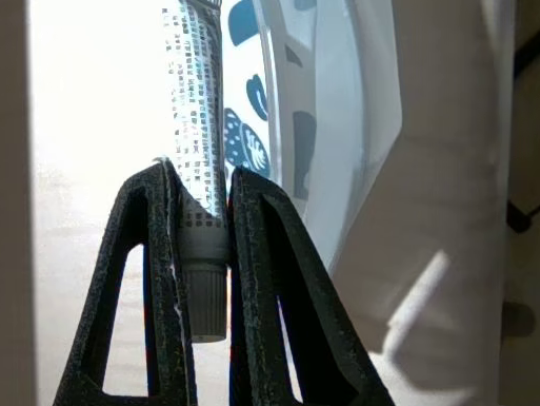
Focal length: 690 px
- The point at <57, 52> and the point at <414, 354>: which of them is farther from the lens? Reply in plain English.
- Given the point at <57, 52> and the point at <414, 354>, the farther one from the lens is the point at <57, 52>.
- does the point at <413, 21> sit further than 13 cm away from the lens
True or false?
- True
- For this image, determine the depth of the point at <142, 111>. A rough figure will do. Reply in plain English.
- In camera coordinates, the point at <142, 111> has a depth of 31 cm.
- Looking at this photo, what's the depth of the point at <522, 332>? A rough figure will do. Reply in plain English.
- The point at <522, 332> lies at roughly 99 cm from the camera.
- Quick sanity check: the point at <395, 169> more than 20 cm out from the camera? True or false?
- True
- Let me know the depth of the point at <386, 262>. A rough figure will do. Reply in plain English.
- The z-distance from the camera to the point at <386, 262> is 27 cm.
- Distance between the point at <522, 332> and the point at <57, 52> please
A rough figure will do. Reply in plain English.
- The direct distance between the point at <522, 332> and the point at <57, 52> works out to 83 cm.
